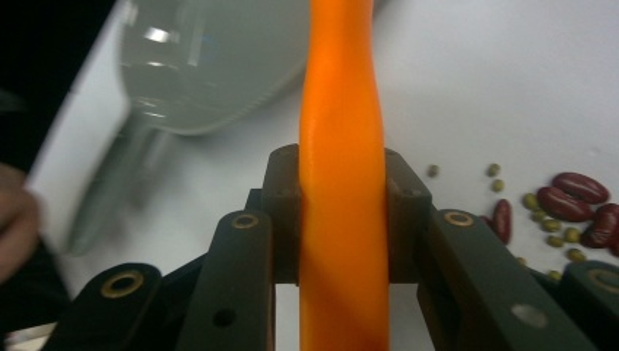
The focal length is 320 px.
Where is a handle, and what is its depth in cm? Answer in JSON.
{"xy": [110, 186], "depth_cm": 19.7}
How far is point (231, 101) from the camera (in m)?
0.196
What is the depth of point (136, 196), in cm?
23.4
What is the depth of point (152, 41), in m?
0.216
